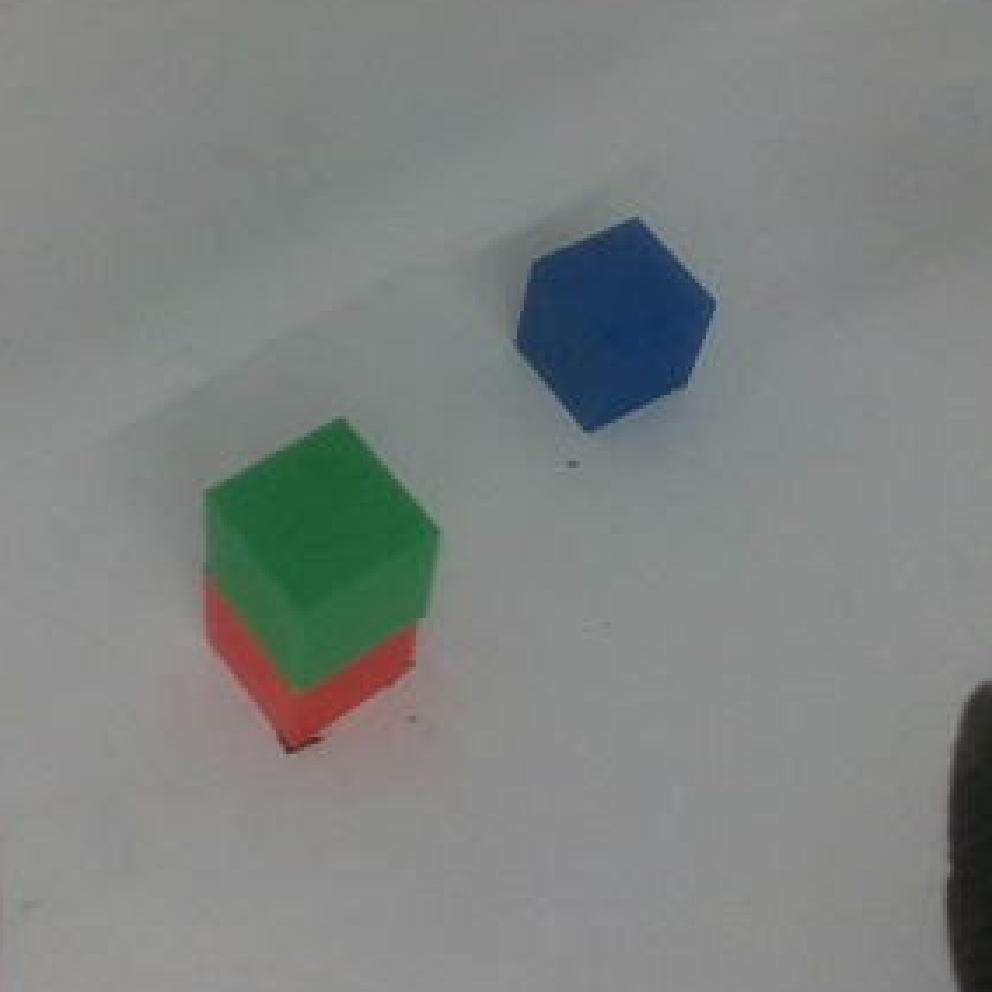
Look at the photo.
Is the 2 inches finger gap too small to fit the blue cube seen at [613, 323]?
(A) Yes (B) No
A
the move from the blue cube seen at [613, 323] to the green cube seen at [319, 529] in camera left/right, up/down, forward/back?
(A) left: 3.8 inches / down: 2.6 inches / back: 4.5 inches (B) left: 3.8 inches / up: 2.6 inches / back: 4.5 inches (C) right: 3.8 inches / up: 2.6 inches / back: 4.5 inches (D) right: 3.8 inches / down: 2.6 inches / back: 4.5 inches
A
